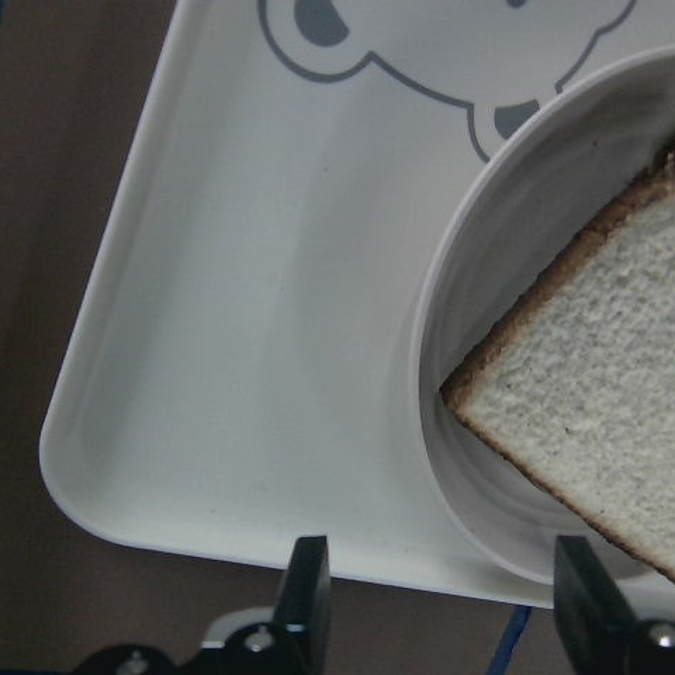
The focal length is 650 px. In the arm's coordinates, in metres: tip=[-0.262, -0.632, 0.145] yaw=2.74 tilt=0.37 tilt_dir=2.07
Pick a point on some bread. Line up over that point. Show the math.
Bread: at (658, 371)
Spot straight below the gripper: (374, 458)
Gap right in the picture ≈ 0.087 m
Gap up in the picture ≈ 0.030 m
Picture right, in the arm's axes = (cos(yaw), sin(yaw)) = (cos(2.74), sin(2.74)) = (-0.920, 0.391)
Picture up, in the arm's axes = (-sin(yaw), cos(yaw)) = (-0.391, -0.920)
Move = gap right × picture right + gap up × picture up = 0.087 × (-0.920, 0.391) + 0.030 × (-0.391, -0.920) = (-0.092, 0.006) m
New position = tip + move = (-0.262, -0.632) + (-0.092, 0.006) = (-0.354, -0.626) m
Length of the move = √((-0.092)² + 0.006²) = 0.092 m
Lined up already (within 0.02 m)? 0.092 ≥ 0.02, so no
